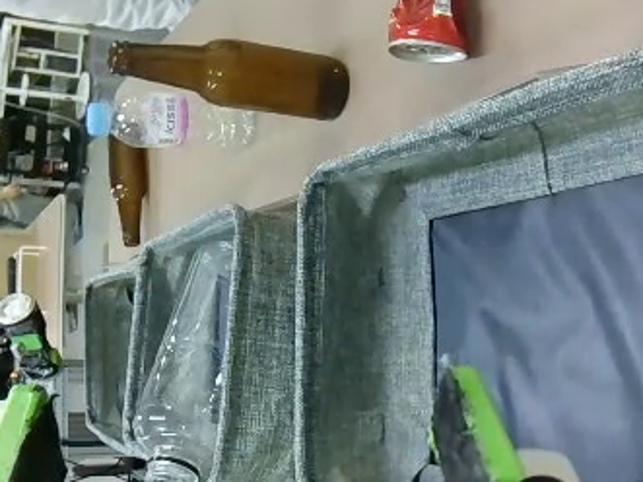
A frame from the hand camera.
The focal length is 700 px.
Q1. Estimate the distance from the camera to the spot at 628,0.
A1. 335mm

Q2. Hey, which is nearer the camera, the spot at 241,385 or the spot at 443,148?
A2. the spot at 443,148

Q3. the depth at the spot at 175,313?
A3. 760mm

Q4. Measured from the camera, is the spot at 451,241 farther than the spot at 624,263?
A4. yep

